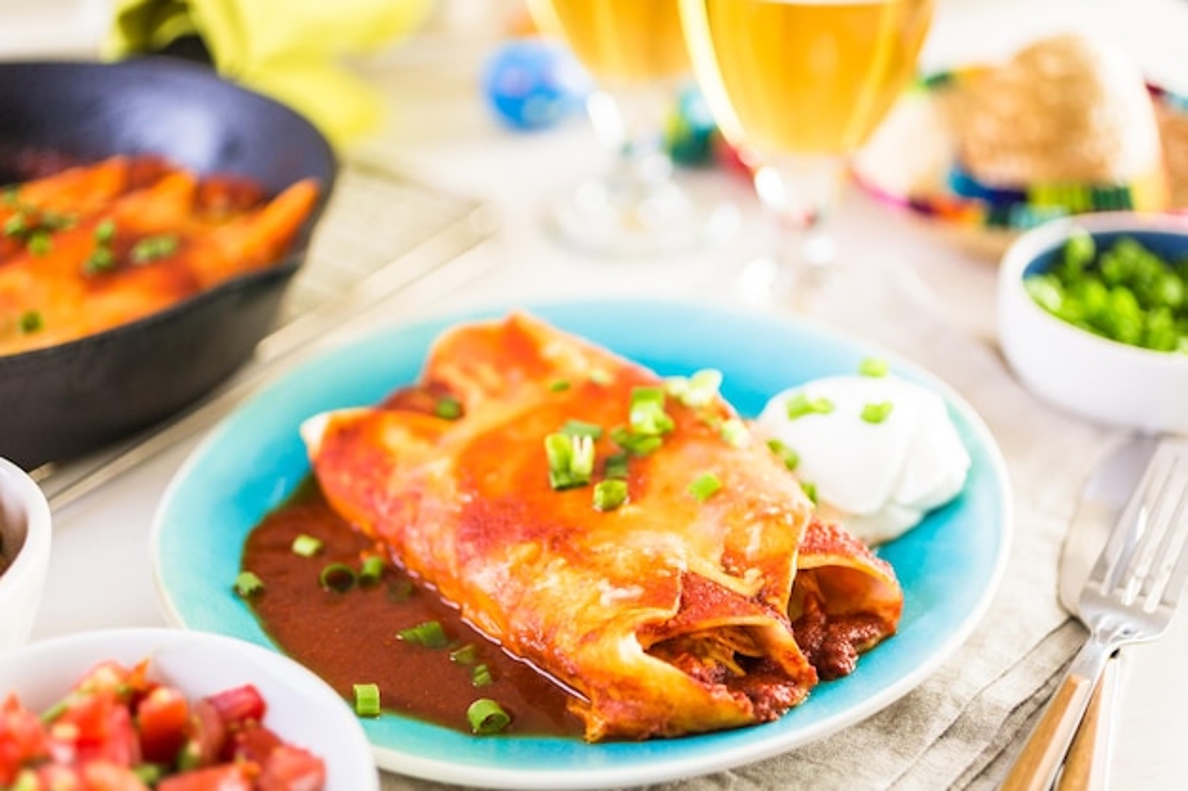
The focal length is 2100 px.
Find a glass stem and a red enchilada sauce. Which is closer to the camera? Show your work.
Glass stem: at (801, 213), depth ≈ 74.4 cm
Red enchilada sauce: at (376, 628), depth ≈ 55.2 cm
Comparison: 55.2 < 74.4
Closer to the camera: red enchilada sauce
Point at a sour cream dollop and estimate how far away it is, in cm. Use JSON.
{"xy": [870, 450], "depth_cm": 58.1}
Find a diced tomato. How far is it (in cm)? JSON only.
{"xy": [93, 731], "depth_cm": 45.1}
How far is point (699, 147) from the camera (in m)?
0.860
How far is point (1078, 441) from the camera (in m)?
0.663
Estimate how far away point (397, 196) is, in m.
0.810
